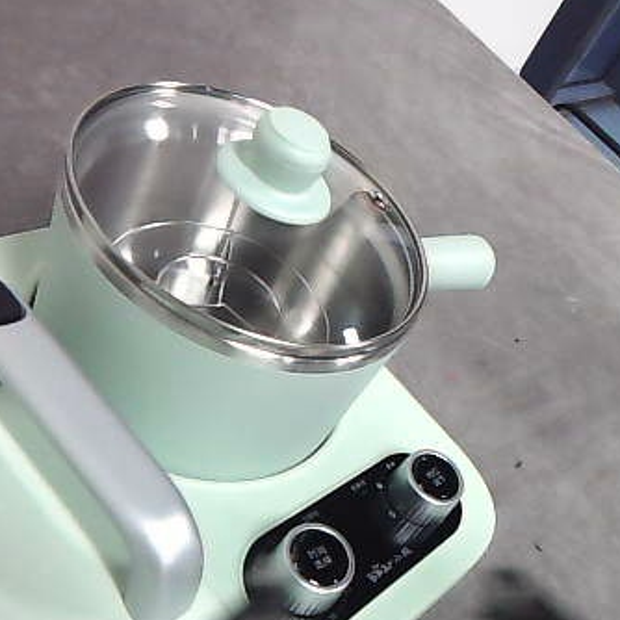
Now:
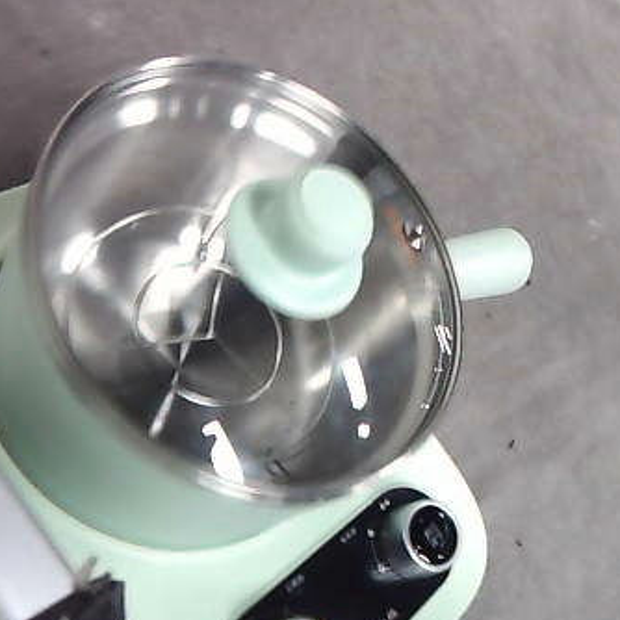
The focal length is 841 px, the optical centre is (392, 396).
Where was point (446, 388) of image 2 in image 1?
[417, 301]
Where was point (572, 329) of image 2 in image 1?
[564, 377]
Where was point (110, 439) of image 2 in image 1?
[133, 312]
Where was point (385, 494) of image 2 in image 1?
[389, 457]
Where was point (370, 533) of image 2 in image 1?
[379, 486]
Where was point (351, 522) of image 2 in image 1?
[360, 475]
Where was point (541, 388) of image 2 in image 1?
[541, 421]
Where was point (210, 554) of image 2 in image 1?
[231, 487]
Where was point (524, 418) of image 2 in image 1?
[528, 444]
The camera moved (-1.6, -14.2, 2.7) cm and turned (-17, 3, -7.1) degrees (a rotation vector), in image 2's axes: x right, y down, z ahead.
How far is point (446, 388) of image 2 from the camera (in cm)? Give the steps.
In image 1: (417, 301)
Lens distortion: small
Corrected for the turn = (417, 301) rotated by (17, -3, 7.1) degrees = (402, 34)
Parallax in y = 34 - 388 = -354 px
Pixels from centre = 34 - 396 = -362 px
Depth = (focal length × move down - pixels from centre × move ahead) / parallax = (841 × (-14.2) - (-362) × 2.7) / (-354) = (-11942.2 - (-977.4)) / (-354) = -10964.8 / (-354) = 31.0 cm
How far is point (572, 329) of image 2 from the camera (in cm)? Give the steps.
In image 1: (564, 377)
Lens distortion: small
Corrected for the turn = (564, 377) rotated by (17, -3, 7.1) degrees = (543, 140)
Parallax in y = 140 - 329 = -189 px
Pixels from centre = 140 - 396 = -256 px
Depth = (focal length × move down - pixels from centre × move ahead) / parallax = (841 × (-14.2) - (-256) × 2.7) / (-189) = (-11942.2 - (-691.2)) / (-189) = -11251 / (-189) = 59.5 cm
